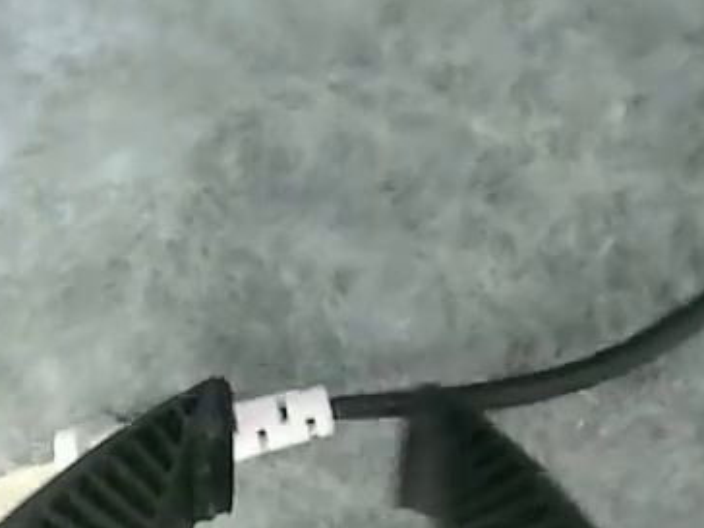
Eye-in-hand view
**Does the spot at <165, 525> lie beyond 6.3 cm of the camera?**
yes

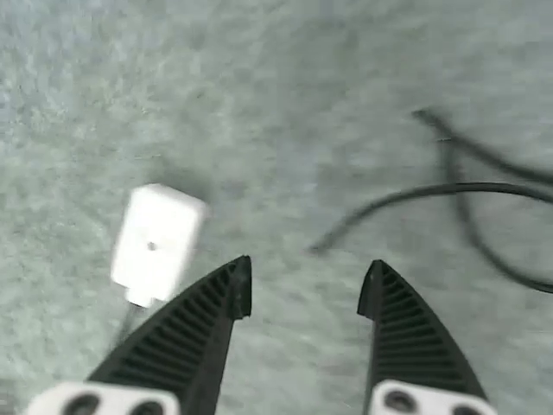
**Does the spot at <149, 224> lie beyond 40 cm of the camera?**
no

